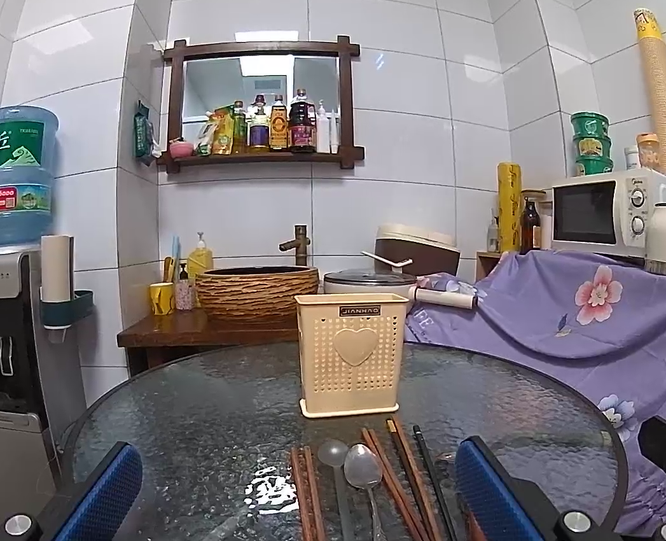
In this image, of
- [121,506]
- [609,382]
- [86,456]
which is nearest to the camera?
[121,506]

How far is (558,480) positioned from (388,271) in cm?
91.0

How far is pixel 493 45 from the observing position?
1.548 metres

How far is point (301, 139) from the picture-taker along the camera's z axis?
4.379 feet

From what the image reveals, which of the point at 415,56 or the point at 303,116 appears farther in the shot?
the point at 415,56

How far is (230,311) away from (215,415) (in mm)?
588

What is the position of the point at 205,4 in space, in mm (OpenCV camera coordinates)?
(-508, -1189, 1353)

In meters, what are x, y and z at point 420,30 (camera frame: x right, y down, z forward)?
(0.407, -1.092, 1.494)

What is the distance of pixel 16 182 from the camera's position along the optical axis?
2.435 ft

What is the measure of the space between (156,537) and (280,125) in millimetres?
1347

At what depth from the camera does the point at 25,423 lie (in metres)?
0.707

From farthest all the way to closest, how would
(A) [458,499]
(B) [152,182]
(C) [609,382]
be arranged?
(B) [152,182] → (C) [609,382] → (A) [458,499]

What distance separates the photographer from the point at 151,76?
1225 mm

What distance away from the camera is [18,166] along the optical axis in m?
0.740

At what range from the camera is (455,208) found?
1.565 meters

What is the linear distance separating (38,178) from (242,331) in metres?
0.719

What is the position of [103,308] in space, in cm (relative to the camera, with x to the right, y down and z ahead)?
(-67.1, 9.3, 100.2)

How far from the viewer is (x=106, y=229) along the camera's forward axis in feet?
3.255

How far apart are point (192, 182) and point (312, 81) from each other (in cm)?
62.5

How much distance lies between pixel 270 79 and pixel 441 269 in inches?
38.93

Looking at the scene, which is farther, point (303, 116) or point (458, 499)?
point (303, 116)

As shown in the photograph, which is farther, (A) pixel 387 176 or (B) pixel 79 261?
(A) pixel 387 176

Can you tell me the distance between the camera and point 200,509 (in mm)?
283
